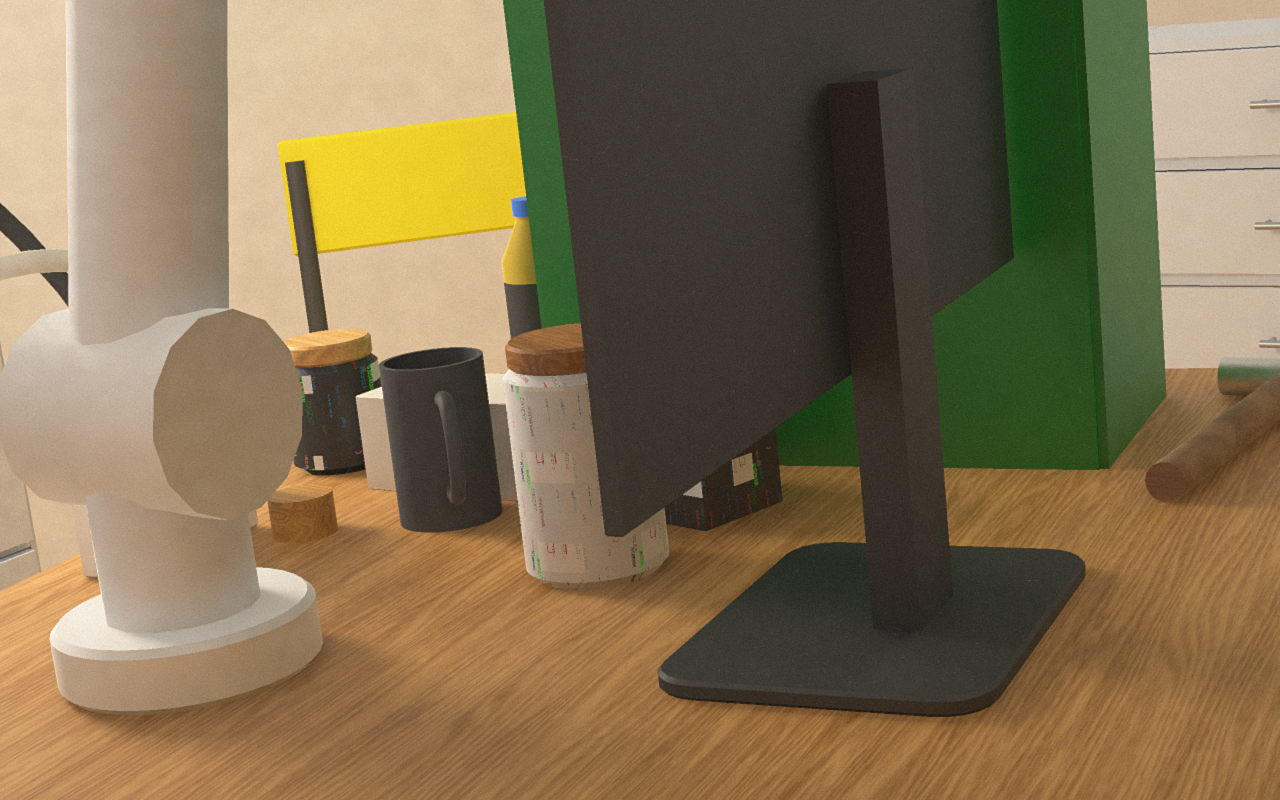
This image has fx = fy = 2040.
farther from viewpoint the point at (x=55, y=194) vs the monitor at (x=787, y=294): the point at (x=55, y=194)
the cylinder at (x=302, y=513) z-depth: 1.31 meters
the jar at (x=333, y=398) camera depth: 1.46 meters
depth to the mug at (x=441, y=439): 1.29 meters
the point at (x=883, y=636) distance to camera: 1.00 meters
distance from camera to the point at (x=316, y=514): 1.32 meters
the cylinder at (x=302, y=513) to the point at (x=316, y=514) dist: 0.01 meters
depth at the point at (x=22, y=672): 1.12 meters
